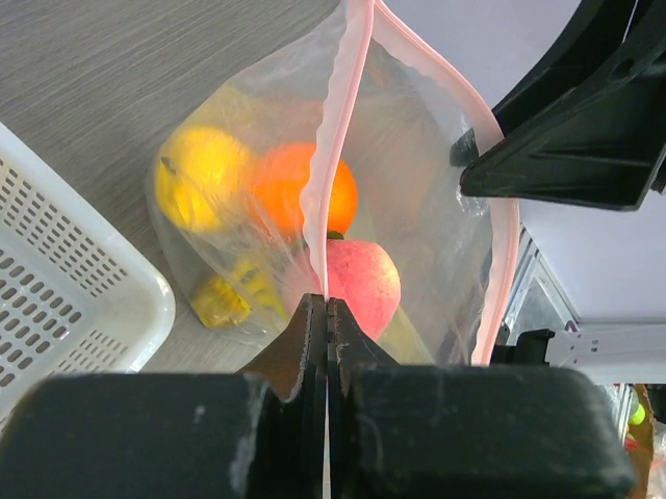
more remote of the surface at [508, 67] and the yellow lemon located at [200, 175]: surface at [508, 67]
measured depth of the surface at [183, 313] (cm): 40.4
the surface at [518, 220] depth (cm): 22.3
